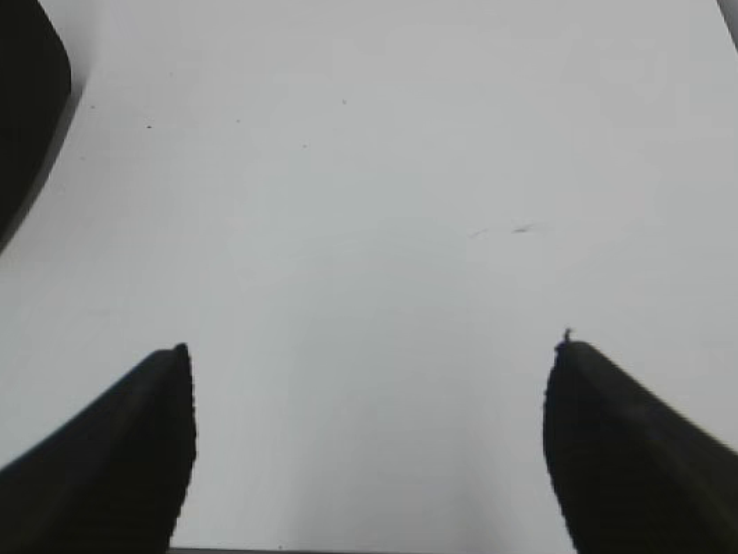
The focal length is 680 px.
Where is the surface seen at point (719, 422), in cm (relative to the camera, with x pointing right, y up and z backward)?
(17.2, -7.1, -33.7)

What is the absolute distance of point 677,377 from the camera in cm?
35.0

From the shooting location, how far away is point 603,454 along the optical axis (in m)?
0.098

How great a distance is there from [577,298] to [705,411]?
0.083 meters

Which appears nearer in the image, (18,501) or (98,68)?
(18,501)

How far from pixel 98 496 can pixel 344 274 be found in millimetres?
296

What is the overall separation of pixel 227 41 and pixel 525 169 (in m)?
0.224

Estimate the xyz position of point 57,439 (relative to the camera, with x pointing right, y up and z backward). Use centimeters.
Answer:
(-4.0, -2.1, -8.9)

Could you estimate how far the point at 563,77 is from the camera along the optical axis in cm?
46.4

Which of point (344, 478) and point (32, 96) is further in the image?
point (32, 96)

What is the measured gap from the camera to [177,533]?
306mm

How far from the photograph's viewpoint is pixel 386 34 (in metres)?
0.482

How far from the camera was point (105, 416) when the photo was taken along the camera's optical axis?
3.67 inches

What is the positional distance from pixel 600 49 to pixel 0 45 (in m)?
0.378

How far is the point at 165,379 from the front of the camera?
0.105 meters

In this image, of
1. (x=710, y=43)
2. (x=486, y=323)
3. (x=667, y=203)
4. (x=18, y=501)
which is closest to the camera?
(x=18, y=501)

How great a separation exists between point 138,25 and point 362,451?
0.338m

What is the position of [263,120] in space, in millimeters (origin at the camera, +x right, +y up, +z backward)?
(-67, 100, -436)

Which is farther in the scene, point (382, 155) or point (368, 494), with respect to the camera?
point (382, 155)

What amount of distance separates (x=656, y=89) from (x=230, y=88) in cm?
28.6

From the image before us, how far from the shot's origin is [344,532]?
12.10 inches

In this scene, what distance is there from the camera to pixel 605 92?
45.7 cm

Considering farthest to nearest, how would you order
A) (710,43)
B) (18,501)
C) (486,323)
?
1. (710,43)
2. (486,323)
3. (18,501)
